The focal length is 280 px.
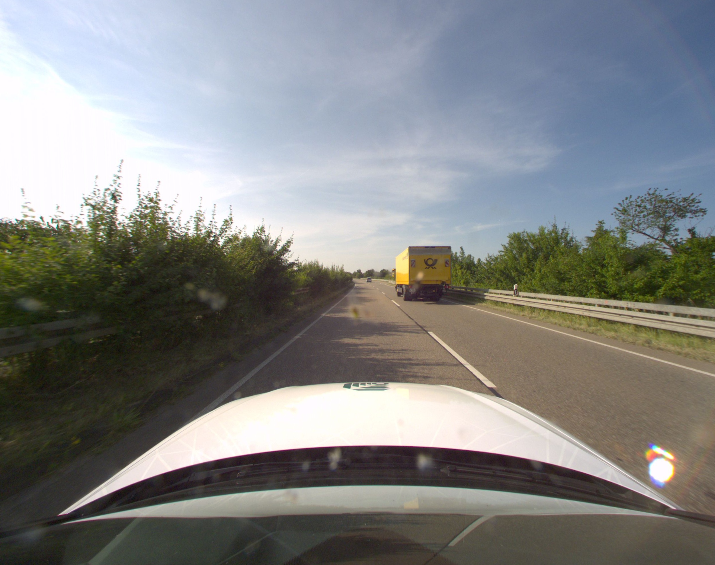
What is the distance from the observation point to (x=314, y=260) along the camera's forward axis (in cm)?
2242

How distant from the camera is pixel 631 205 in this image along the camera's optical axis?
937 inches

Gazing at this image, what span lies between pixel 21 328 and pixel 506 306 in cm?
1442

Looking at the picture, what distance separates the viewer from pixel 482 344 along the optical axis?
6.36 m

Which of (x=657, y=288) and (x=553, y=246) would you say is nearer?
(x=657, y=288)

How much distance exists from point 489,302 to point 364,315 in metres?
7.42

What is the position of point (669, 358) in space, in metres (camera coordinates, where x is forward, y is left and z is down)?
(5.12, -5.84, 1.41)

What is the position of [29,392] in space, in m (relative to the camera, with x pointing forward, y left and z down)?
(3.25, 3.74, 1.23)

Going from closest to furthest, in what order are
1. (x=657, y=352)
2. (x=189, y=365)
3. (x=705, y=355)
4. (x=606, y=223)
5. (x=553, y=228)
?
(x=189, y=365) < (x=705, y=355) < (x=657, y=352) < (x=553, y=228) < (x=606, y=223)

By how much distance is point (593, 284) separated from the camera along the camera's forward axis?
11.8 metres

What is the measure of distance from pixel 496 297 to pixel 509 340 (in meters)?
7.99

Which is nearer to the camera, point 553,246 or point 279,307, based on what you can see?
point 279,307

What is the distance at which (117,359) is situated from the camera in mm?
4209

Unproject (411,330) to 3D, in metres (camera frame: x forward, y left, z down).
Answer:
(8.06, -1.58, 1.39)

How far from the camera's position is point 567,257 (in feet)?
45.1

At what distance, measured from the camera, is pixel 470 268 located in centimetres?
3510

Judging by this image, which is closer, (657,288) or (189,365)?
(189,365)

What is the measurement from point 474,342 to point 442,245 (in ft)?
31.6

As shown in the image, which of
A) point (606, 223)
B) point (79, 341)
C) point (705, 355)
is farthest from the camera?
point (606, 223)

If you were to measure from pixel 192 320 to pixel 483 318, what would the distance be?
9.28m

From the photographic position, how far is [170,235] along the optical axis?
4.95m

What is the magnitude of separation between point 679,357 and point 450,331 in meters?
4.41

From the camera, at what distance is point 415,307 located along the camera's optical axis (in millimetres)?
14613
